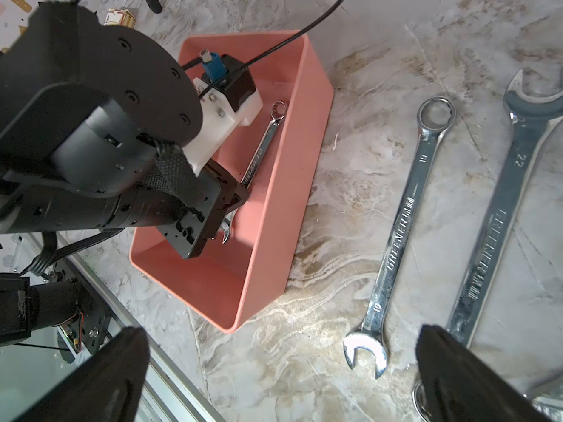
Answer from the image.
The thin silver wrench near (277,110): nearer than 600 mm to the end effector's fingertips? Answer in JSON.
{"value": true}

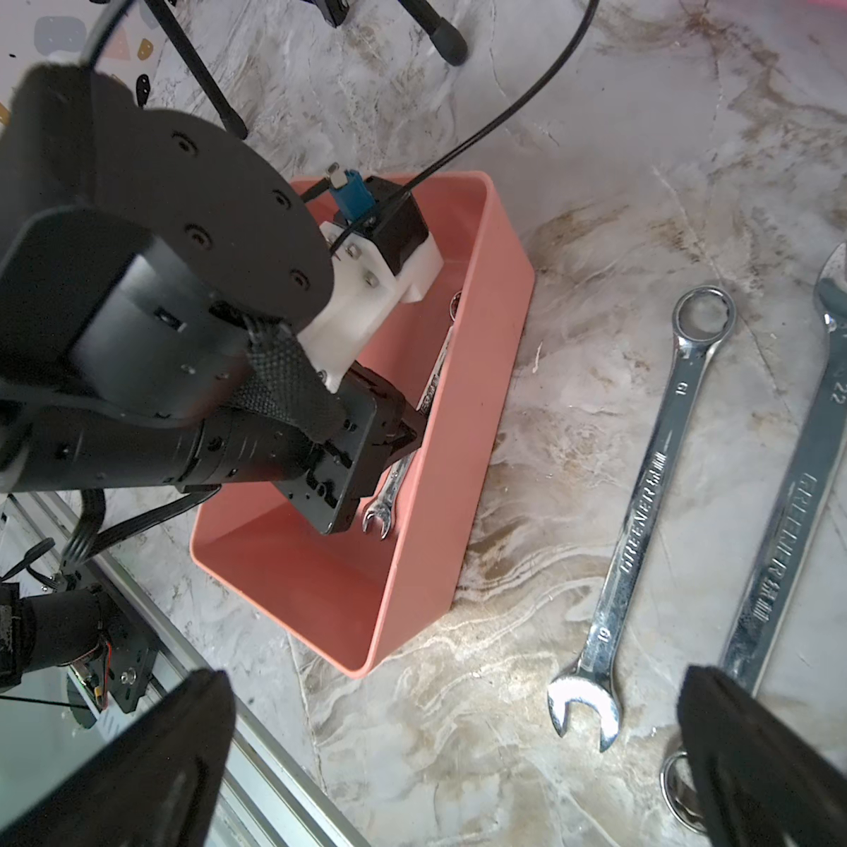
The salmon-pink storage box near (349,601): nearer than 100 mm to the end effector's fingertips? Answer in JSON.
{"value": false}

